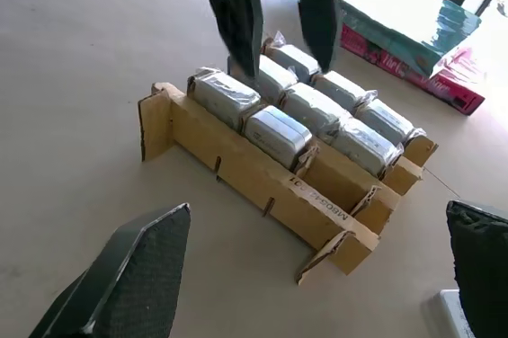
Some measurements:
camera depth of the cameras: 23.4 centimeters.
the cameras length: 4.6 centimeters.
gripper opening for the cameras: 3.0 centimeters.
